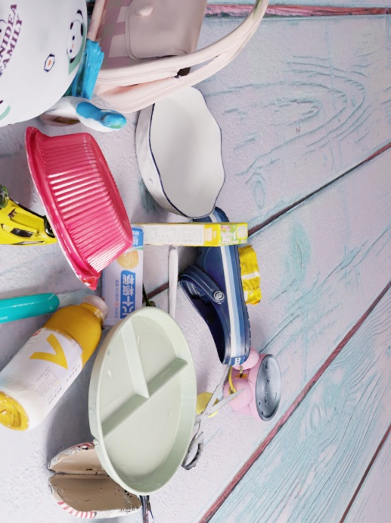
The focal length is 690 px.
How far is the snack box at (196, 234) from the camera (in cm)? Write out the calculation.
Edge pixels: (131, 227), (247, 227)
Physical size: about 16.2 cm
Size in the image = 247 - 131 = 116 px
Depth = focal length * physical size / size in the image = 690 * 16.2 / 116 = 96.4 cm
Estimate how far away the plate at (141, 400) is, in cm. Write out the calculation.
Edge pixels: (144, 307), (144, 495)
Physical size: about 23.5 cm
Size in the image = 495 - 307 = 188 px
Depth = focal length * physical size / size in the image = 690 * 23.5 / 188 = 86.2 cm
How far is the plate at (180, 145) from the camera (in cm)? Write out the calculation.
Edge pixels: (181, 89), (193, 218)
Physical size: about 19.3 cm
Size in the image = sqrt((193 - 181)^2 + (218 - 89)^2) = 130 px
Depth = focal length * physical size / size in the image = 690 * 19.3 / 130 = 102.4 cm
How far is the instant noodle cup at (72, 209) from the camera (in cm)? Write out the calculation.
Edge pixels: (27, 127), (95, 289)
Physical size: about 19.3 cm
Size in the image = sqrt((95 - 27)^2 + (289 - 127)^2) = 176 px
Depth = focal length * physical size / size in the image = 690 * 19.3 / 176 = 75.7 cm
